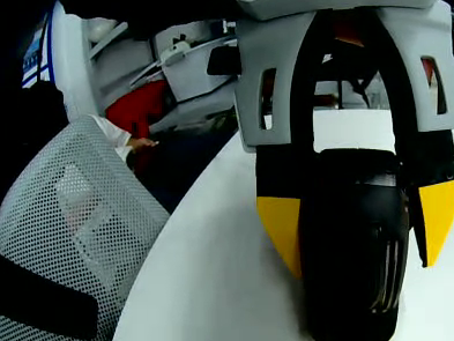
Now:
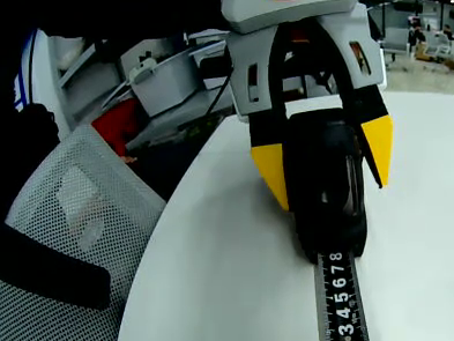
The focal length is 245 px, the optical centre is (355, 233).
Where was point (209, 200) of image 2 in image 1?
[215, 225]
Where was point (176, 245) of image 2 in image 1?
[172, 275]
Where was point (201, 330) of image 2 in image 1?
out of view
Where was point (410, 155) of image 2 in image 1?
hidden
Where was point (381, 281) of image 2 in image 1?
out of view
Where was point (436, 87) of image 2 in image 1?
out of view
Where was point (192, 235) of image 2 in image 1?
[190, 267]
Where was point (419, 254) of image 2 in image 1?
out of view
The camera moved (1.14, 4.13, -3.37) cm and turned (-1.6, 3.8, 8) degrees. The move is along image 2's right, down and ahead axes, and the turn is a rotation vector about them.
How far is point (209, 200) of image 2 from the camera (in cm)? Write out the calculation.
Match in image 1: (215, 225)
Lens distortion: too large to triangulate
Estimated depth ~ 22.9 cm
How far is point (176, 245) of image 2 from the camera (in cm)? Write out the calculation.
Match in image 1: (172, 275)
Lens distortion: too large to triangulate
Estimated depth ~ 18.8 cm
